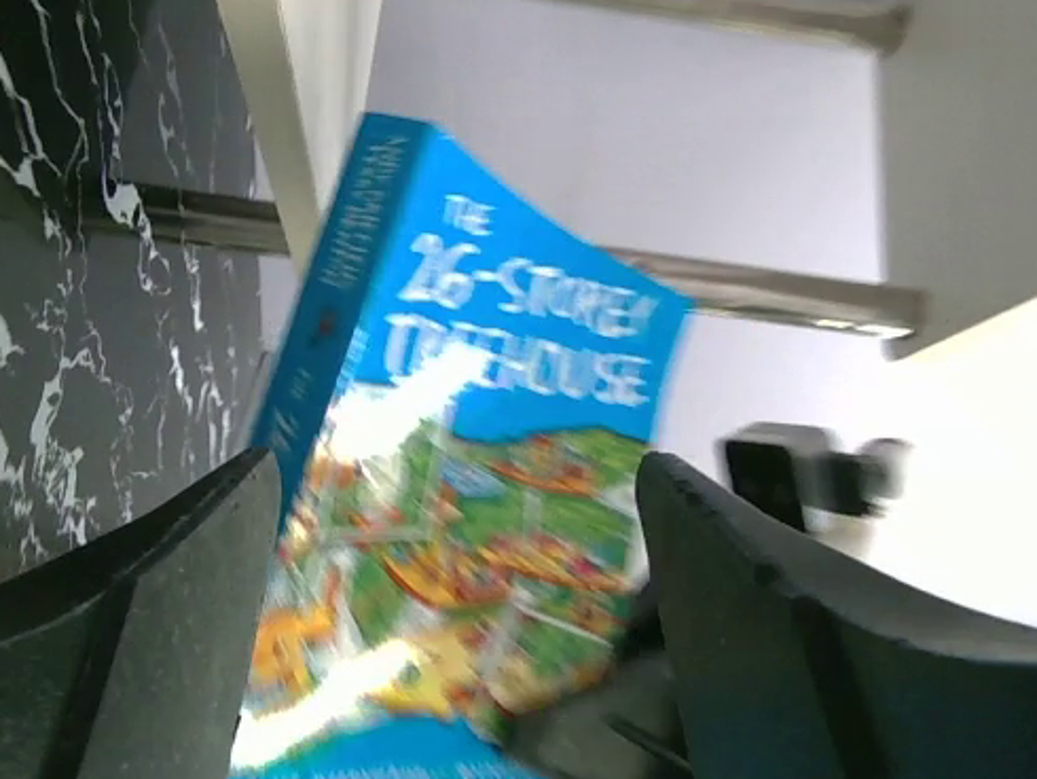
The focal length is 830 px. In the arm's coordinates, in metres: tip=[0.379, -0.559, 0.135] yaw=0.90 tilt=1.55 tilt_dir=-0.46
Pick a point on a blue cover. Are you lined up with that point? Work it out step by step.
Blue cover: at (437, 269)
Spot straight below the gripper: left of the picture
Error right in the picture ~ -0.002 m
Error up in the picture ~ -0.071 m
Picture right, in the arm's axes = (cos(yaw), sin(yaw)) = (cos(0.90), sin(0.90)) = (0.622, 0.783)
Picture up, in the arm's axes = (-sin(yaw), cos(yaw)) = (-0.783, 0.622)
Move = error right * picture right + error up * picture up = -0.002 * (0.622, 0.783) + (-0.071) * (-0.783, 0.622) = (0.054, -0.046) m
Target = tip + move = (0.379, -0.559) + (0.054, -0.046) = (0.433, -0.605) m
Distance to move = sqrt(0.054**2 + (-0.046)**2) = 0.071 m
Lined up (within 0.02 m)? 0.071 >= 0.02, so no
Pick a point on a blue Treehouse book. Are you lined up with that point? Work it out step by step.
Blue Treehouse book: at (460, 407)
Spot straight below the gripper: left of the picture
Error right in the picture ~ -0.038 m (measured in the arm's xy plane; from this camera angle, the point appears right of the landing spot)
Error up in the picture ~ -0.061 m
Picture right, in the arm's axes = (cos(yaw), sin(yaw)) = (cos(0.90), sin(0.90)) = (0.622, 0.783)
Picture up, in the arm's axes = (-sin(yaw), cos(yaw)) = (-0.783, 0.622)
Move = error right * picture right + error up * picture up = -0.038 * (0.622, 0.783) + (-0.061) * (-0.783, 0.622) = (0.024, -0.068) m
Target = tip + move = (0.379, -0.559) + (0.024, -0.068) = (0.403, -0.627) m
Distance to move = sqrt(0.024**2 + (-0.068)**2) = 0.072 m
Lined up (within 0.02 m)? 0.072 >= 0.02, so no
